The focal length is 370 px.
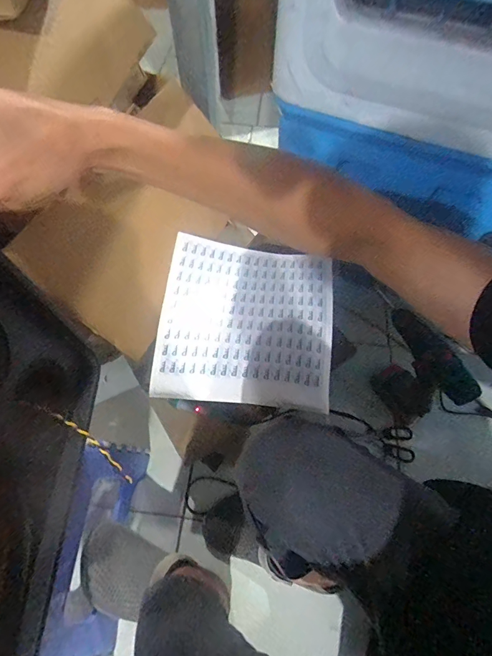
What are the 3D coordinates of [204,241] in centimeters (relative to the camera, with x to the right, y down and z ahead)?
(-6.9, -14.3, 61.1)

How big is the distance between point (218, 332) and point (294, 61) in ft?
1.207

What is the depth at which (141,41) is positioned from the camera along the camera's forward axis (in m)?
0.537

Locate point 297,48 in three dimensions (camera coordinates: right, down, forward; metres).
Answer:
(0.062, -0.340, 0.447)

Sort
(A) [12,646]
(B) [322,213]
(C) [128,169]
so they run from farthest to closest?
(A) [12,646] > (B) [322,213] > (C) [128,169]

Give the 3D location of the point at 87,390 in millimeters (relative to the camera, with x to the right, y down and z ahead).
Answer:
(-188, 74, 440)

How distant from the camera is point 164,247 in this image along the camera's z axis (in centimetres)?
58.7

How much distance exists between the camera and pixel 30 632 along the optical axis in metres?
0.342

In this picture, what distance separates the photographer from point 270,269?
0.617 m

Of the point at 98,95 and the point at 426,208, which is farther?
the point at 426,208

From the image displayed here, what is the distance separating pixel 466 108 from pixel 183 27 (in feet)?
1.509

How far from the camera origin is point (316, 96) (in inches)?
19.50

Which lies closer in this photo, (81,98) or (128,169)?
(128,169)

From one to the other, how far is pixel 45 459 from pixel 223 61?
1325 mm

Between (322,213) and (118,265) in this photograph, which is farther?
(118,265)

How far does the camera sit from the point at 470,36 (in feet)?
1.199

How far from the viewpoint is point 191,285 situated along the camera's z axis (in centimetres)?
59.1

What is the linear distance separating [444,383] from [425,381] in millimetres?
38

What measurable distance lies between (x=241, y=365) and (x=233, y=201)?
281 millimetres

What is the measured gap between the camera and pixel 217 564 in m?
0.643

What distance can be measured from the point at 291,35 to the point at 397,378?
64.2 centimetres

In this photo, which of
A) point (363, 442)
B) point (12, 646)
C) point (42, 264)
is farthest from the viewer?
point (363, 442)

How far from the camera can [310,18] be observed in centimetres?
40.9
